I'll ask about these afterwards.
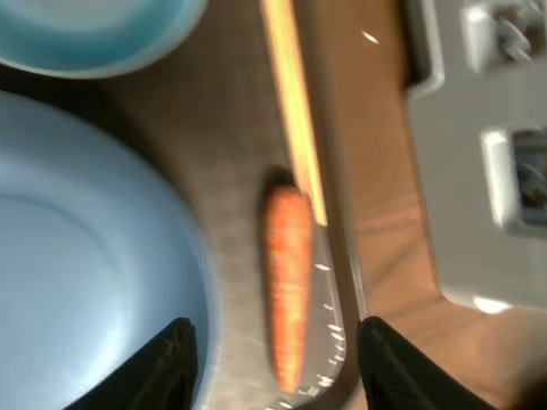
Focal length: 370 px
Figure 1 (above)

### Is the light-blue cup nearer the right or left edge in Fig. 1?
left

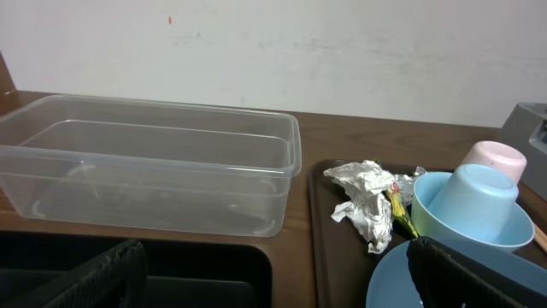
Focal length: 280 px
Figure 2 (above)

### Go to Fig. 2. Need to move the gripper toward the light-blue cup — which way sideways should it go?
right

